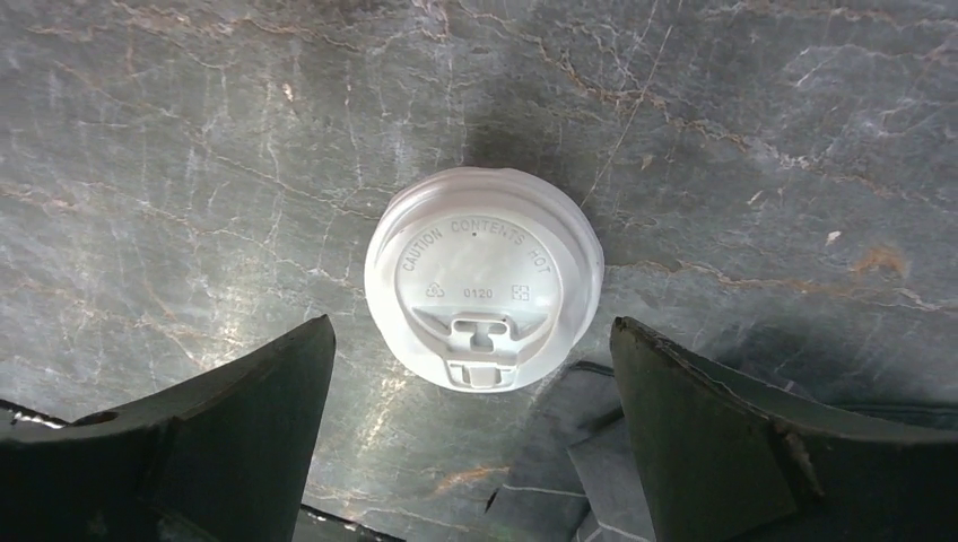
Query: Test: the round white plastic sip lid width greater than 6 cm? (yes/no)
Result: Yes.
